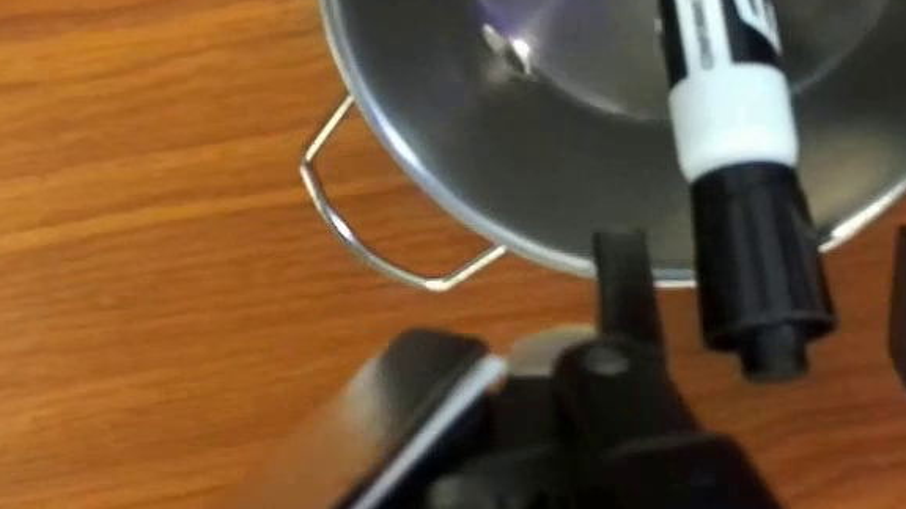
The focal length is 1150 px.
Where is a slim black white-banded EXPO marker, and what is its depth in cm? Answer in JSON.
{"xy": [760, 285], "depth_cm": 15.3}
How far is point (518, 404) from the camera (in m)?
0.125
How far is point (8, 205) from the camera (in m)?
0.272
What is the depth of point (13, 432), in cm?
29.3
